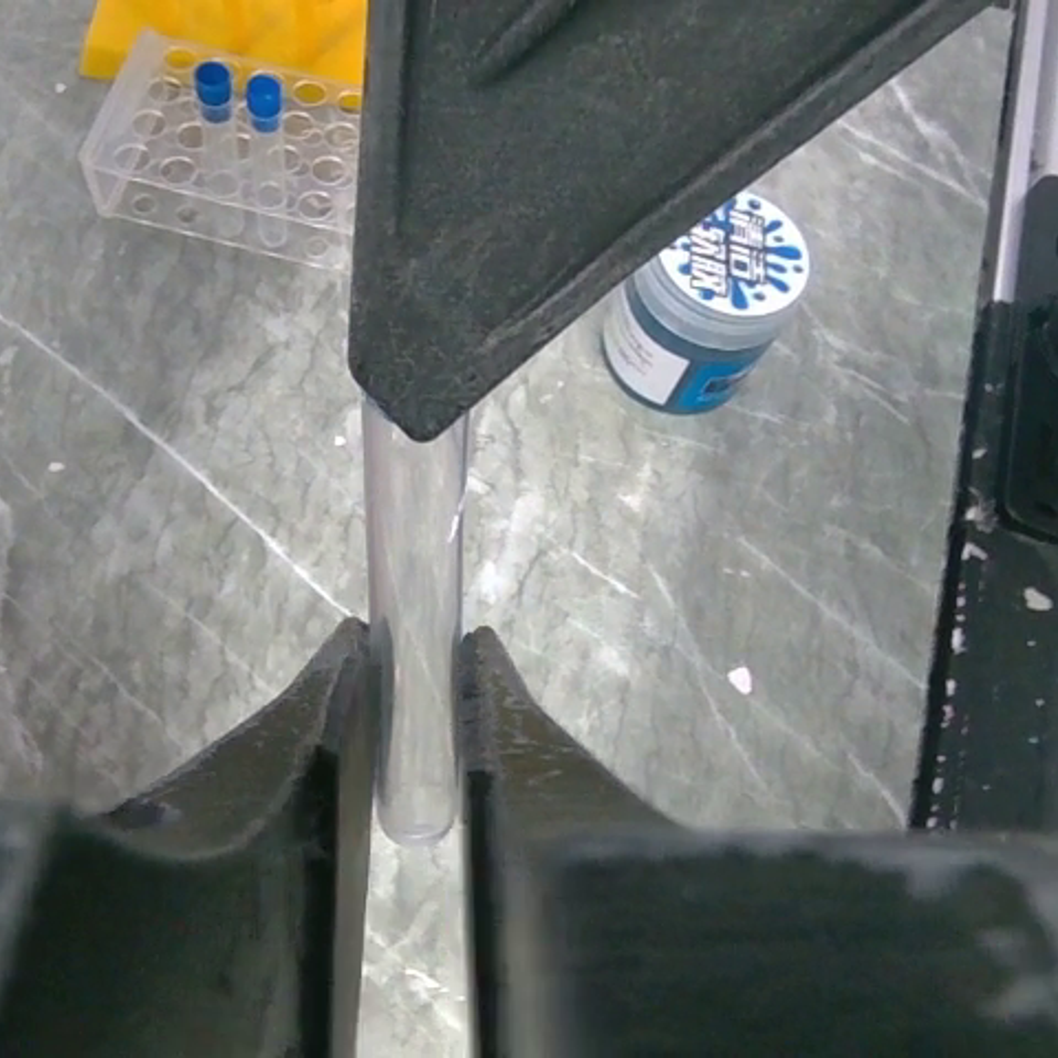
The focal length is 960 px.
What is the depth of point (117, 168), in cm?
38.0
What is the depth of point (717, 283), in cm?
34.3
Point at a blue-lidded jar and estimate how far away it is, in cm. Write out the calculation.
Pixel: (697, 309)
Endpoints: (633, 396), (777, 210)
Span in the image = √((777 - 633)² + (396 - 210)²) = 235 px
Actual span ≈ 8.9 cm
Distance from the camera = focal length · actual span / span in the image = 960 · 8.9 / 235 = 36.4 cm
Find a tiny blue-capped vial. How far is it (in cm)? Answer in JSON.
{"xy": [263, 87], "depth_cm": 33.2}
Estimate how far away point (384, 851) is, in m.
0.326
